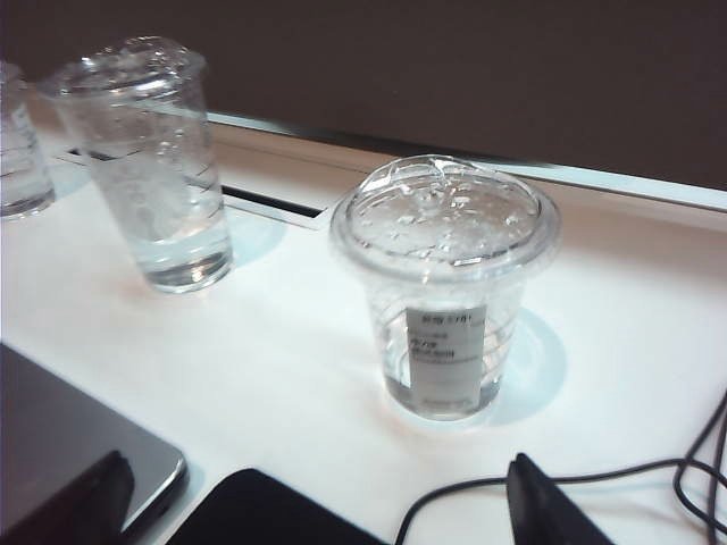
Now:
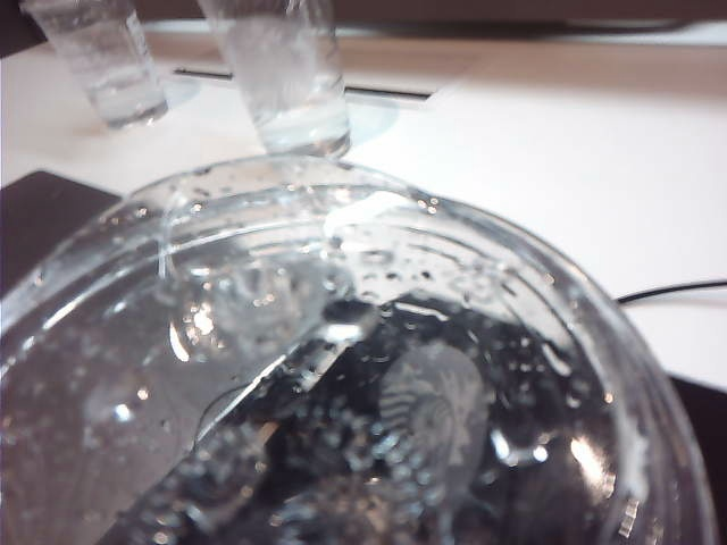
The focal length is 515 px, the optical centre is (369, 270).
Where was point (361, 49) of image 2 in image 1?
[264, 148]
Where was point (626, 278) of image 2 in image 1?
[452, 452]
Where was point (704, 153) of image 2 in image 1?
[543, 310]
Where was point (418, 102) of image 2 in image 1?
[307, 218]
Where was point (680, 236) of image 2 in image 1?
[507, 405]
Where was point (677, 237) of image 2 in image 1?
[504, 406]
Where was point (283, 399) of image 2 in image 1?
out of view
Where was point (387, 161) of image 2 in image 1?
[263, 288]
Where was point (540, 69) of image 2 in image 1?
hidden
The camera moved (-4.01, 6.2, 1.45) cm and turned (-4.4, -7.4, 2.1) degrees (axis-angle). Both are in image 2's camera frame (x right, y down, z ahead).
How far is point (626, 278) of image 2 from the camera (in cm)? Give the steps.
In image 1: (452, 452)
Lens distortion: small
Without the rotation = (452, 452) rotated by (4.4, 7.4, -2.1) degrees = (525, 409)
Disparity in y = 409 - 278 = 131 px
Pixels from centre = 409 - 270 = 139 px
Depth = (focal length * move down - pixels from centre * move ahead) / disparity = (515 * 6.2 - 139 * 1.45) / 131 = (3193 - 201.55) / 131 = 2991.45 / 131 = 22.8 cm
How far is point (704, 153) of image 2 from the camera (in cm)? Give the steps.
In image 1: (543, 310)
Lens distortion: small
Without the rotation = (543, 310) rotated by (4.4, 7.4, -2.1) degrees = (621, 263)
Disparity in y = 263 - 153 = 110 px
Pixels from centre = 263 - 270 = -7 px
Depth = (focal length * move down - pixels from centre * move ahead) / disparity = (515 * 6.2 - (-7) * 1.45) / 110 = (3193 - (-10.15)) / 110 = 3203.15 / 110 = 29.1 cm
